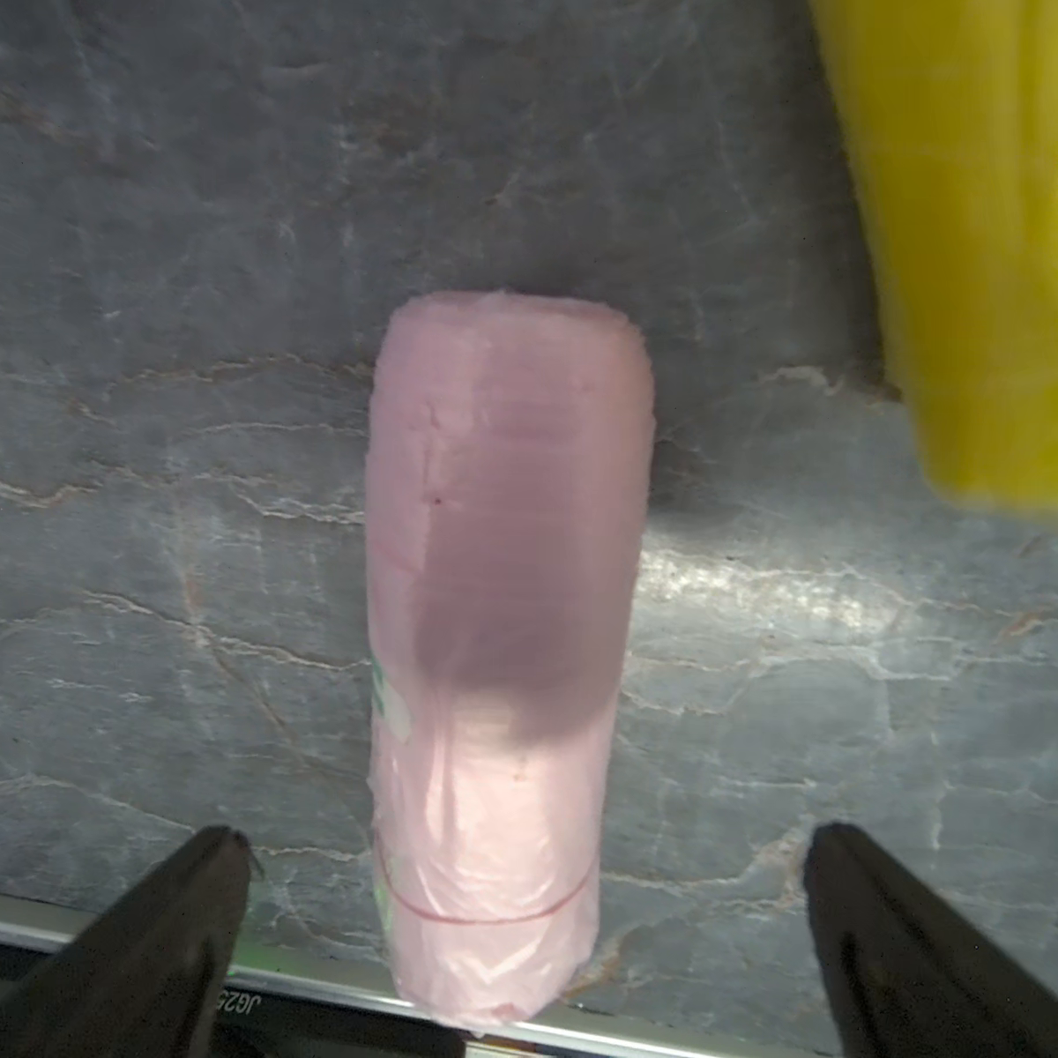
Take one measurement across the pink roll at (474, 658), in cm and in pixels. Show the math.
Actual size ≈ 4.4 cm
Endpoints: (371, 649), (622, 672)
Size in pixels = sqrt((622 - 371)^2 + (672 - 649)^2) = 252 px
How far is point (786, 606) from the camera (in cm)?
13.7
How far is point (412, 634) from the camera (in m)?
0.095
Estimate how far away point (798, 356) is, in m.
0.116
